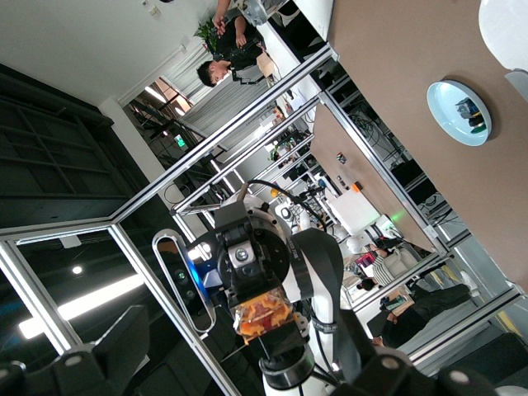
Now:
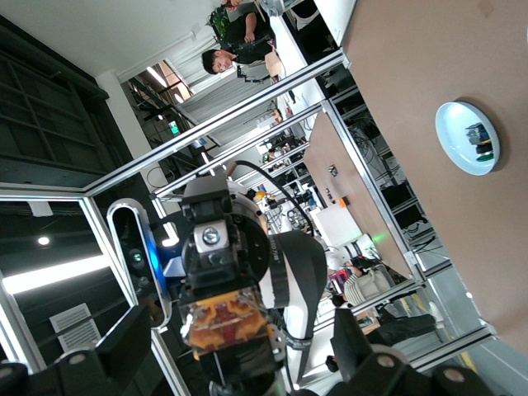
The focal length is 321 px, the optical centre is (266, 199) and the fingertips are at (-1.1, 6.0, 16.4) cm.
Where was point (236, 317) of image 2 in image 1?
[269, 310]
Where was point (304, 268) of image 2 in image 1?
[321, 261]
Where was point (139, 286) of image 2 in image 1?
[187, 299]
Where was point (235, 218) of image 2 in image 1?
[256, 232]
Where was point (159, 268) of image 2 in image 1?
[200, 281]
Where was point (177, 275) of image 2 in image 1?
[215, 285]
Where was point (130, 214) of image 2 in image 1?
[171, 242]
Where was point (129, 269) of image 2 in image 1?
[177, 286]
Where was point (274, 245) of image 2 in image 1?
[292, 245]
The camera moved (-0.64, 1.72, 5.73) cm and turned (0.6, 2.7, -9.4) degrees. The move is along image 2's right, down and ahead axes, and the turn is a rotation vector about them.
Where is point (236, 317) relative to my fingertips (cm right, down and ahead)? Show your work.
Same point in image 1: (269, 310)
Lens distortion: small
With the camera's turn undone = (269, 310) rotated by (-0.6, -2.7, 9.4) degrees = (235, 312)
Parallax in y = 312 - 317 = -5 px, too small to triangulate
Depth by eye ≈ 13.4 cm
Right of the camera = (x - centre x) · depth / focal length = (236 - 266) · 13.4 / 321 = -1.3 cm
Down from the camera = (y - centre y) · depth / focal length = (317 - 199) · 13.4 / 321 = 4.9 cm
Offset = (right, down, depth) - fingertips = (-1.3, 4.9, 13.4) - (-1.1, 6.0, 16.4) = (-0.2, -1.1, -3.0) cm
Between the fingers? maybe
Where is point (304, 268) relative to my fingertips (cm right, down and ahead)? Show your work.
Same point in image 1: (321, 261)
Lens distortion: small
With the camera's turn undone = (321, 261) rotated by (-0.6, -2.7, 9.4) degrees = (295, 271)
Parallax in x = 295 - 304 = -9 px, too small to triangulate
Depth by eye ≈ 41.6 cm
Right of the camera = (x - centre x) · depth / focal length = (304 - 266) · 41.6 / 321 = 4.9 cm
Down from the camera = (y - centre y) · depth / focal length = (268 - 199) · 41.6 / 321 = 8.9 cm
Offset = (right, down, depth) - fingertips = (4.9, 8.9, 41.6) - (-1.1, 6.0, 16.4) = (6.0, 2.9, 25.2) cm
Between the fingers? no
